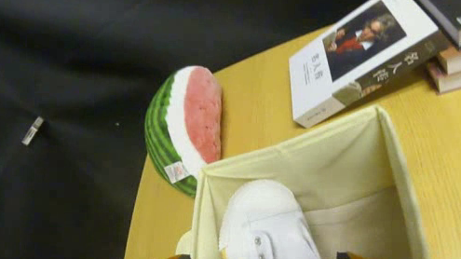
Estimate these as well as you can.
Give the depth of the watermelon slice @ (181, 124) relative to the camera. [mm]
499
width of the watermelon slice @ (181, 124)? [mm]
136
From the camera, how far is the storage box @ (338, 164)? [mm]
314
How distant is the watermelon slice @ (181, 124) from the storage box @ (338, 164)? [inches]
11.5
